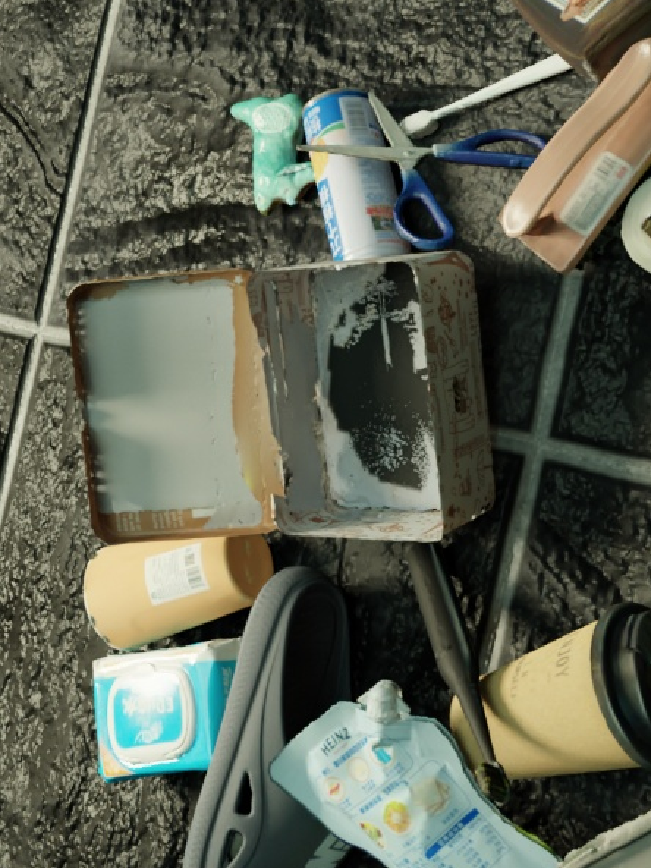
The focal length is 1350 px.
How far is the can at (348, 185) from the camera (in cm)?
93.7
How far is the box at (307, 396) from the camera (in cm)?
87.4
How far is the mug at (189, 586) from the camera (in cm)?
96.8
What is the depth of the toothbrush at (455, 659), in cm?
79.0
